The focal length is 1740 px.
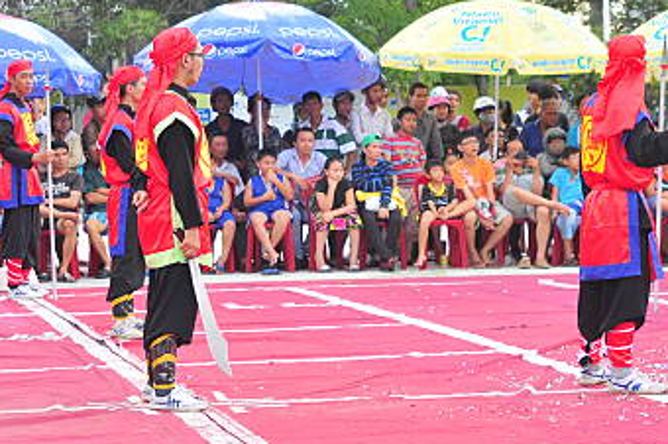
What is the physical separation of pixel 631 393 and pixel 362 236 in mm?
9366

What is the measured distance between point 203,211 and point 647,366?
3175 mm

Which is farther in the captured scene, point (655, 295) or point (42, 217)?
point (42, 217)

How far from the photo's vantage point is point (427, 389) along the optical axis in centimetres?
985

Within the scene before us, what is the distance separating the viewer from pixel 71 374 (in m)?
10.7

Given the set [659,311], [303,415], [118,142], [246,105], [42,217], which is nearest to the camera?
[303,415]

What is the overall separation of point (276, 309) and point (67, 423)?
5.92 m

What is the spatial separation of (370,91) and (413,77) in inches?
807

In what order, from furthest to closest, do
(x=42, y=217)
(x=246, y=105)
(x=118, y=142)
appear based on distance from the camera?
(x=246, y=105), (x=42, y=217), (x=118, y=142)

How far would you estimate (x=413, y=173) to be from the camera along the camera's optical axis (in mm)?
18971

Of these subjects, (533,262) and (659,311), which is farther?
(533,262)

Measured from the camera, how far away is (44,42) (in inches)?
729

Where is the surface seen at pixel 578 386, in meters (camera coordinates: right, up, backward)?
(1.39, -0.93, -9.83)

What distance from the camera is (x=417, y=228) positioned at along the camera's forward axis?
19.0m

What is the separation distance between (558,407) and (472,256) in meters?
9.88

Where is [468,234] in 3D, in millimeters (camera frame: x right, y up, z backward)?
(1459, -138, -18773)

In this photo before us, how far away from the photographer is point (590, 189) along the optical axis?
32.0 feet

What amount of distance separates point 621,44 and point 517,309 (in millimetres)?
5250

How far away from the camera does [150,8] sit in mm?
45114

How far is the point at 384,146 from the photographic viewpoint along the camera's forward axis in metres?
18.8

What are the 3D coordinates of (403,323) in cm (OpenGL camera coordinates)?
(54, -78, -1344)

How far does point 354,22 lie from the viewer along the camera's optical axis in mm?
37985

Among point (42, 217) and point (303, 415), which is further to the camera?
point (42, 217)
